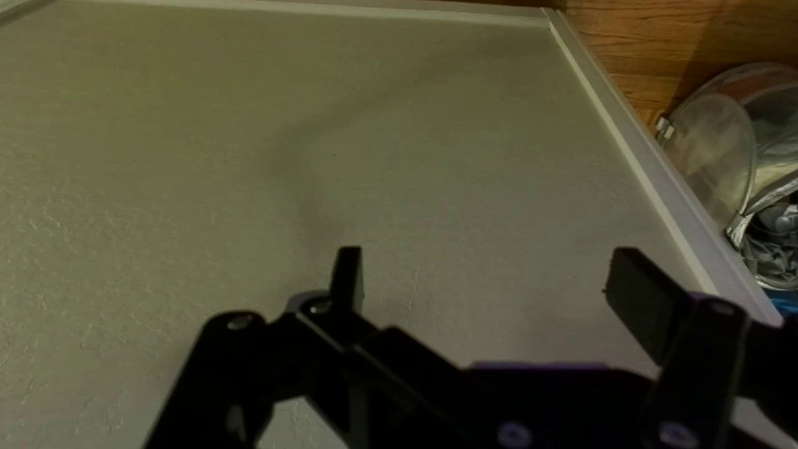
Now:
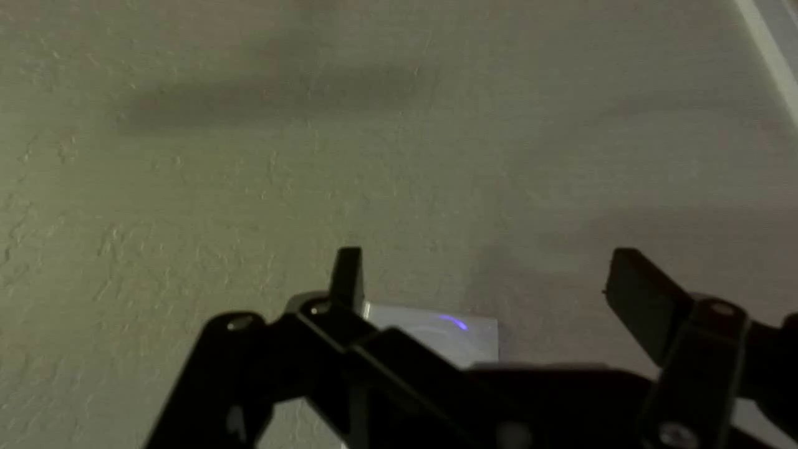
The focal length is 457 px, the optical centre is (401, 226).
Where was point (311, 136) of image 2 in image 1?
hidden
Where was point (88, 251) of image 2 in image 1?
out of view
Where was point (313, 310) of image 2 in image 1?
on the gripper
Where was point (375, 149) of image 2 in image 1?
hidden
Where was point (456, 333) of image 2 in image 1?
out of view
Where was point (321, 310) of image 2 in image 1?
on the gripper
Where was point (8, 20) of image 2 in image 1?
[64, 290]
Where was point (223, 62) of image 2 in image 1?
hidden
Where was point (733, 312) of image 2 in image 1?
on the gripper
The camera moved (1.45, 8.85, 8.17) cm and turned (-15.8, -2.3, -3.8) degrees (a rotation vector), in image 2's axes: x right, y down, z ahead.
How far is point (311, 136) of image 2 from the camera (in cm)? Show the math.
In image 1: hidden, so can't triangulate
Estimated depth ≈ 34.8 cm
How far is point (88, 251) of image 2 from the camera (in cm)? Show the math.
In image 1: out of view, so can't triangulate
Estimated depth ≈ 28.8 cm
